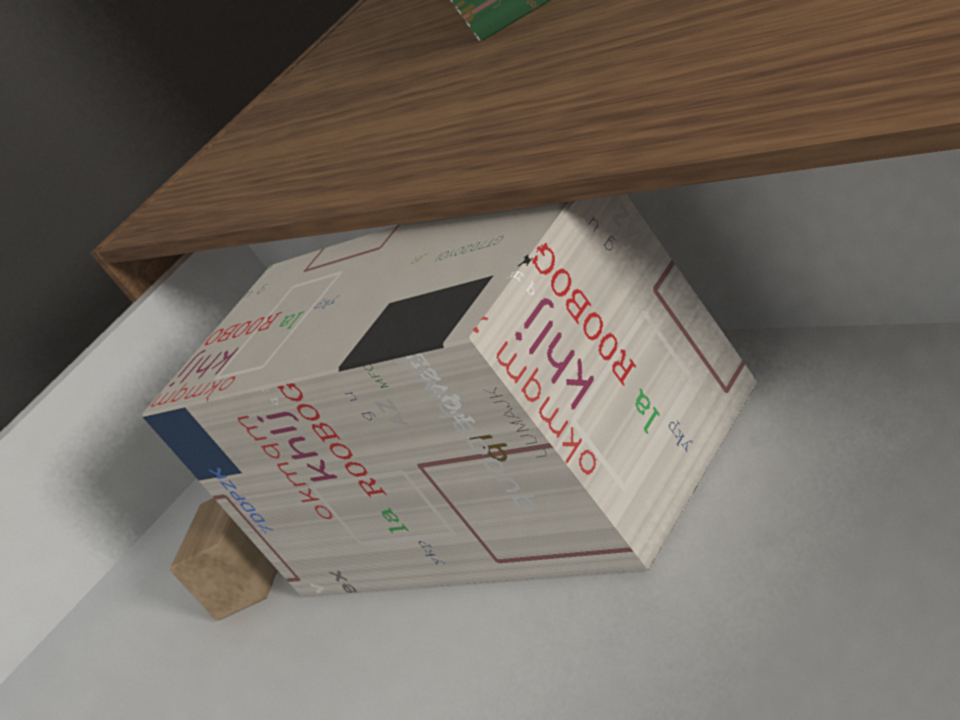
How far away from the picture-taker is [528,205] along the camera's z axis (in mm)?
401

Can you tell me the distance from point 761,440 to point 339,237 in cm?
20.7

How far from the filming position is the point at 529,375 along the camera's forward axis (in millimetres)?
379

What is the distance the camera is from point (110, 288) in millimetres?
829

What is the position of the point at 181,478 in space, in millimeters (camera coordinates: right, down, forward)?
(-104, 41, 612)

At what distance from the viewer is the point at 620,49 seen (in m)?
0.433

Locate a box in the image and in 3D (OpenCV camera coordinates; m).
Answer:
(461, 402), at (-0.004, 0.009, 0.386)

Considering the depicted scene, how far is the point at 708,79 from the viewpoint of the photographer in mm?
380

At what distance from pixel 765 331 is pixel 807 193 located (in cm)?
5.8

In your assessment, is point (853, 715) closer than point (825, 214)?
Yes

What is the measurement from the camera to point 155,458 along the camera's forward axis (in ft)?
1.992

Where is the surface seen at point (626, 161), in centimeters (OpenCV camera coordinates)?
(3.1, -4.2, 37.1)

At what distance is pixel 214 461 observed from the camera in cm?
46.2

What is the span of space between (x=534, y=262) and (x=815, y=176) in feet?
0.219

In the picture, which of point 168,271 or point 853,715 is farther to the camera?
point 168,271

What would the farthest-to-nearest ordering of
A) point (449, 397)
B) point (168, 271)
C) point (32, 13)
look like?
point (32, 13), point (168, 271), point (449, 397)

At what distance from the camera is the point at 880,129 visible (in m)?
0.309

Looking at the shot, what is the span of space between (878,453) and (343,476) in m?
0.132
